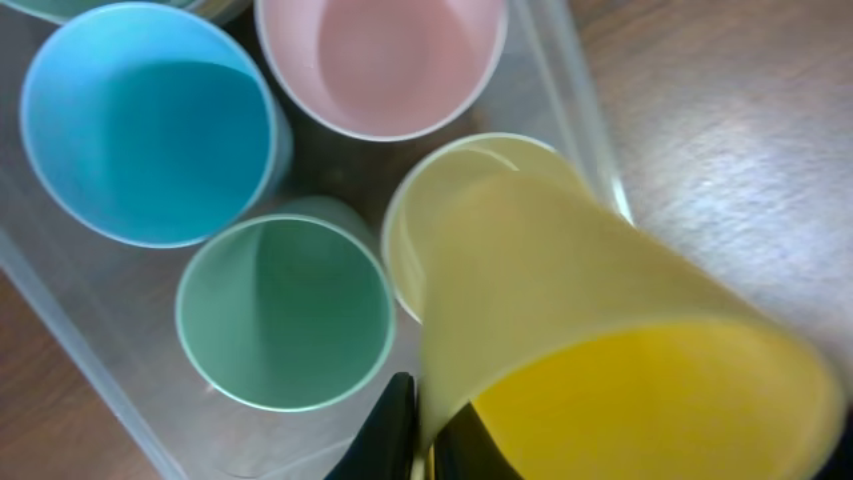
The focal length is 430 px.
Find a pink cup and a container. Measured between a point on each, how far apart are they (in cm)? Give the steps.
Pink cup: at (383, 64), depth ≈ 22.0 cm
Container: at (96, 284), depth ≈ 23.5 cm
Gap in the image plane ≈ 19.6 cm
Depth gap = 23.5 - 22.0 = 1.5 cm
Total distance = sqrt(gap in the image plane^2 + depth gap^2) = sqrt(19.6^2 + 1.5^2) = 19.7 cm
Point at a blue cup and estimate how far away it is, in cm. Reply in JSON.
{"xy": [157, 140], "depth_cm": 19.3}
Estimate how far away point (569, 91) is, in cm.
23.0
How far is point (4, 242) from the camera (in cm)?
22.7
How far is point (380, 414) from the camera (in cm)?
7.3
